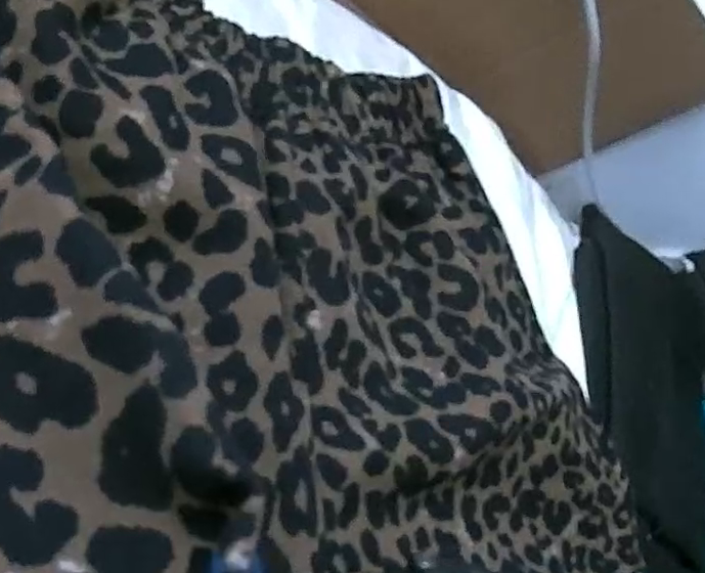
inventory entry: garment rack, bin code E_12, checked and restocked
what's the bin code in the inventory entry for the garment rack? the bin code is E_12.
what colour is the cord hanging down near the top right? it's a pale whitish grey.
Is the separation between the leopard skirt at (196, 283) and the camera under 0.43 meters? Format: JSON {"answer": true}
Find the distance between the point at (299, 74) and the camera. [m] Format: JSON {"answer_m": 0.390}
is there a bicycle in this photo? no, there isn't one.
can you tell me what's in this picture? a piece of animal-print clothing with a gathered edge fills most of the view, with a white surface behind it and some dark fabric off to the right.
